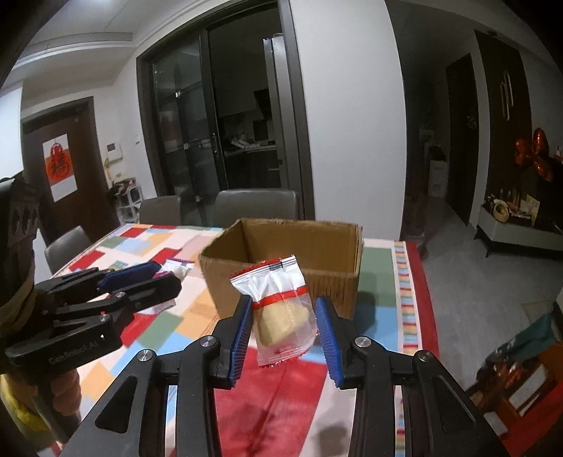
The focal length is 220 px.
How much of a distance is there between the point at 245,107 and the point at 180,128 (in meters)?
2.152

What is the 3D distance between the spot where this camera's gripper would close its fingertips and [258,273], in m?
0.024

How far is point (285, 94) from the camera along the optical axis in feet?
4.103

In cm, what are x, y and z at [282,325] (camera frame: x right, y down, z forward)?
(-0.1, 4.6, 11.3)

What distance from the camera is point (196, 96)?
4.483 feet

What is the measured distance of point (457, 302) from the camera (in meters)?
1.117

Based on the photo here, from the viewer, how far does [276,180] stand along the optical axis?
354.8 centimetres

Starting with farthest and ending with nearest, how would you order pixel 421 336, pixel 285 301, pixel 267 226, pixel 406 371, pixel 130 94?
pixel 130 94
pixel 267 226
pixel 421 336
pixel 285 301
pixel 406 371

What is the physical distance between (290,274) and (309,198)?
1.349 metres

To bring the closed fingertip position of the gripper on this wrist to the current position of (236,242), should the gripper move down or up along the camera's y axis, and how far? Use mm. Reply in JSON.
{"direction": "up", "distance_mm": 35}

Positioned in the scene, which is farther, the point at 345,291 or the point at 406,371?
the point at 345,291

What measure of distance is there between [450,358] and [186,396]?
135.3 cm

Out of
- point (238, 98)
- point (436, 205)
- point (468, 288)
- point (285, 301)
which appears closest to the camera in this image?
point (285, 301)

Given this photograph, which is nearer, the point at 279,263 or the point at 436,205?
the point at 279,263

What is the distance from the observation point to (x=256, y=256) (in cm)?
46.0

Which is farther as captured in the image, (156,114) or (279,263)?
(156,114)

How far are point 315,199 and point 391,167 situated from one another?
549mm

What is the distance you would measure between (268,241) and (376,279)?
250 millimetres

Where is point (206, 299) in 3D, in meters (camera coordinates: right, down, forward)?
(-0.175, 0.129, 0.453)

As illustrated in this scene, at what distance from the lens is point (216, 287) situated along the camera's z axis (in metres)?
0.328

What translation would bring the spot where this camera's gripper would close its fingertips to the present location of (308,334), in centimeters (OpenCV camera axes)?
(1.3, 1.7, -1.3)

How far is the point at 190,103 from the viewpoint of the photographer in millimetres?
1415

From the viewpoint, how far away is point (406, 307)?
0.360 m

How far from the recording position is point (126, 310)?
0.098 metres

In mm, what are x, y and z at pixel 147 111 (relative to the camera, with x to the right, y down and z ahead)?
(-1323, -1258, 1488)

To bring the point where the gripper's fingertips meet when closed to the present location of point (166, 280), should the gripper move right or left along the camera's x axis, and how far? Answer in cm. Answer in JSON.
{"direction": "left", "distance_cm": 8.5}

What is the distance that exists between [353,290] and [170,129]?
2.089 meters
